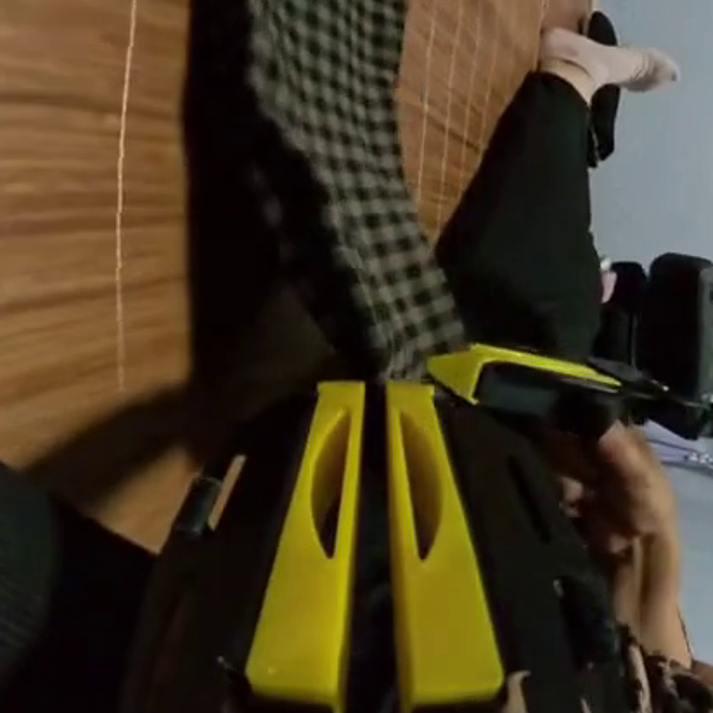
larger camera distance the point at column 115, row 179 or the slatted bamboo mat at pixel column 2, row 120: point at column 115, row 179
the point at column 227, row 40 range from camera (mm): 167
measured depth of the point at column 205, row 665 (mm): 59
depth at the point at column 237, row 606 (mm): 68
the point at column 201, row 14 camera distance (mm): 165
farther from camera (the point at column 532, row 653 vs the point at column 156, row 102): point at column 156, row 102
